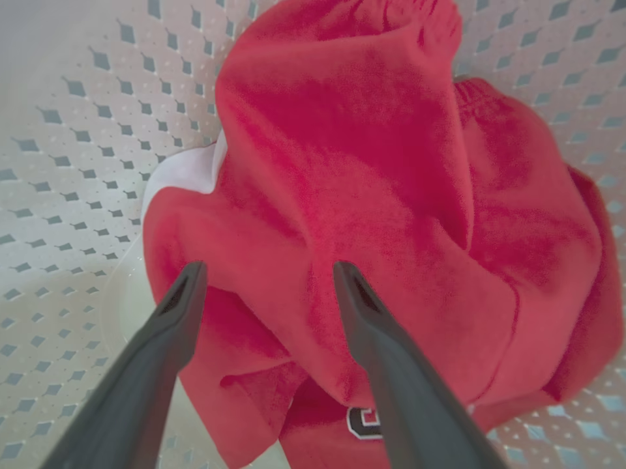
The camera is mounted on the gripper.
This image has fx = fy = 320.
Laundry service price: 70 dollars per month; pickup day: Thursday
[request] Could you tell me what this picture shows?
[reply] Two dark gripper fingers reach over a crumpled piece of red fabric lying in a pale container with perforated sides.
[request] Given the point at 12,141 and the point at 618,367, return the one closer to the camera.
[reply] The point at 12,141
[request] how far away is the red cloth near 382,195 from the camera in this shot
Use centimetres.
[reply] 14.4 centimetres
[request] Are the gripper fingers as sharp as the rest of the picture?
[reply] No, the fingers look a bit blurry.
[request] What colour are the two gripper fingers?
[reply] They are dark grey.
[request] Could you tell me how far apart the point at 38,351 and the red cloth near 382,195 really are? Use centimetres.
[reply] 18.2 centimetres
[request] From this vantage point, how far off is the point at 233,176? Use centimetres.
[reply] 15.4 centimetres
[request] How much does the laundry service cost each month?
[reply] 70 dollars
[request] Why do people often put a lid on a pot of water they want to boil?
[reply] The lid keeps heat in, so the water boils sooner.
